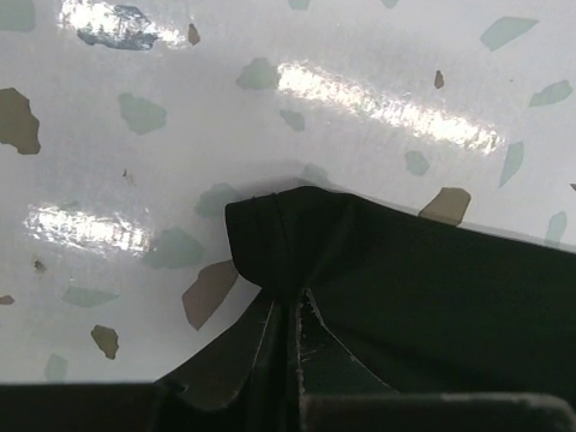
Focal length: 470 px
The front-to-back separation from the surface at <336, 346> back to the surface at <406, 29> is 3.9 centimetres.
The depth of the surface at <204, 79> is 13.1 centimetres.
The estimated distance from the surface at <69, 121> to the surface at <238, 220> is 5.3 centimetres.
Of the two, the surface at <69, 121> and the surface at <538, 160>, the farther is the surface at <538, 160>.
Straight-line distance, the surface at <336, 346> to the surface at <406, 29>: 9.2 centimetres.
